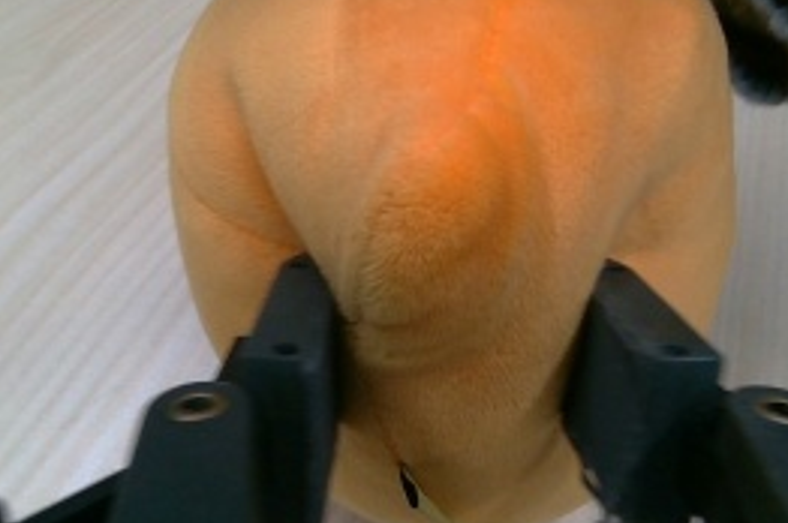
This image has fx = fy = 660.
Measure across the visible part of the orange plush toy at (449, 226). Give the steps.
Physical span ≈ 9.2 cm
Edge pixels: (178, 226), (732, 226)
Span in pixels = 732 - 178 = 554 px
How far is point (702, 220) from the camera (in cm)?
10.2
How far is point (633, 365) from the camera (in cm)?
7.4
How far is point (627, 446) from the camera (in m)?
0.075
